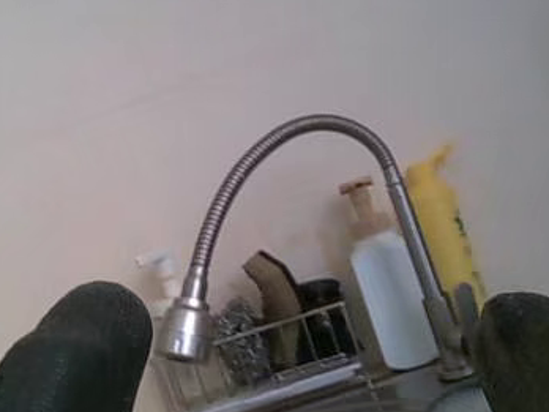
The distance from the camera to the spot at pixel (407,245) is 55.9 cm.
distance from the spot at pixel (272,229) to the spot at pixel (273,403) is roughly 18.1 cm
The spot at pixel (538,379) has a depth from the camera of 8.3 cm.
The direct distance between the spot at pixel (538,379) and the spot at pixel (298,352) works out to 54.7 cm.
